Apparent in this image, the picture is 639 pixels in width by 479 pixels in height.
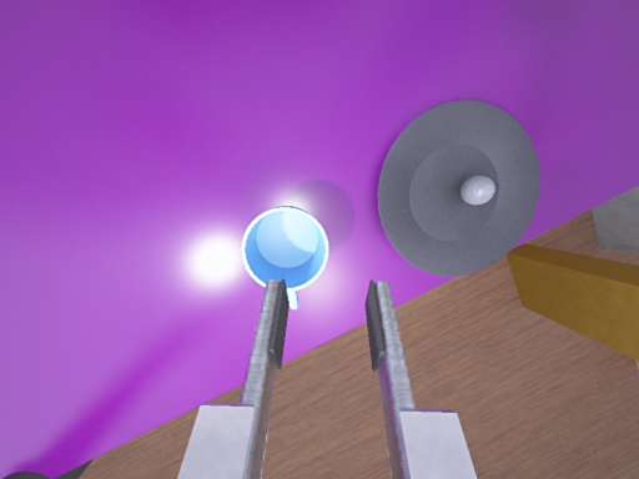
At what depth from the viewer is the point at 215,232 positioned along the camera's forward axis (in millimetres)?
328

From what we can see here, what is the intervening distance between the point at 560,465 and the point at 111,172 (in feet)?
9.569

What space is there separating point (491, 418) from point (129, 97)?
7.411ft

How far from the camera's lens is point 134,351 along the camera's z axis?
0.344 meters

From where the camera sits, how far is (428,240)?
357 mm

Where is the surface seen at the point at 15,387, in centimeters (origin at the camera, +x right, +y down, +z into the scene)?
(-42.4, 20.6, 33.4)

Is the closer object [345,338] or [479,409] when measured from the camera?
[345,338]

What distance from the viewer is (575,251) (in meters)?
1.404

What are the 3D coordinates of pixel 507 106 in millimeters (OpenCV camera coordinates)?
(268, -190, 343)

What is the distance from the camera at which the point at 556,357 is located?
1.517 m

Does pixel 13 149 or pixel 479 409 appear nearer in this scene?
pixel 13 149

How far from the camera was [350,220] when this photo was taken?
0.346 meters

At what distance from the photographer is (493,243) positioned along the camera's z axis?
14.27 inches

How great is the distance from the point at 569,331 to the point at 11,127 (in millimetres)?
2379

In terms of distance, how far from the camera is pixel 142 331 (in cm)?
34.0

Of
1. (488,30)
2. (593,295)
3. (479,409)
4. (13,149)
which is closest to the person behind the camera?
(13,149)

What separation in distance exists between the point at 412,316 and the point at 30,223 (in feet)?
4.775
